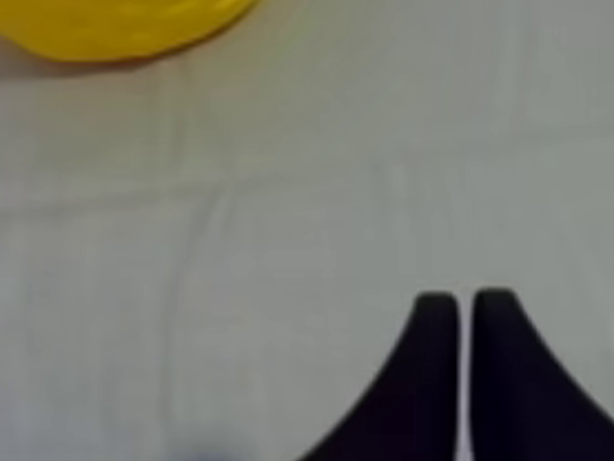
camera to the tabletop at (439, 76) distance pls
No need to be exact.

385 mm.

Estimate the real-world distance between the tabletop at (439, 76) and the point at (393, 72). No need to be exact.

21 mm.

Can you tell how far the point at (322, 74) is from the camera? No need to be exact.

390 mm.

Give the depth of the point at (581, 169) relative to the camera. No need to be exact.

361 mm.

